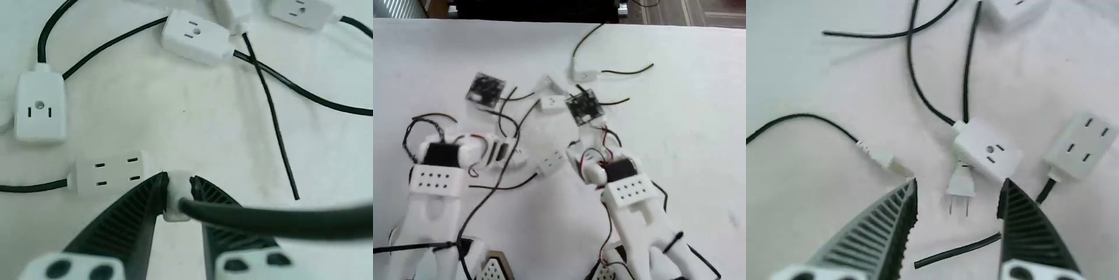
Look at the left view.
Q1. Under 6 inches from the camera, the white plug located at (175, 196)? Answer yes or no.
A1. yes

Q2. Can you estimate how far the spot at pixel (206, 17) is from the white plug located at (175, 196), in inches? Leave out the unit.
A2. 6.6

Q3. Camera-to-white double outlet located at (107, 172) range, in inches? Leave out the unit.
A3. 6.9

Q4. Is the spot at pixel (132, 231) more in the foreground than the spot at pixel (206, 17)? Answer yes or no.
A4. yes

Q5. The spot at pixel (311, 17) — depth, in inches? Leave out the unit.
A5. 8.8

Q6. Work out how far the spot at pixel (60, 70) is from the camera's viewpoint. (Unit: inches) Leave out the unit.
A6. 8.0

Q7. Can you tell how far the spot at pixel (143, 226) is from the camera, in inches? Leave out the unit.
A7. 3.6

Q8. Camera-to-spot at pixel (235, 104) range, in inches? Leave out the unit.
A8. 8.3

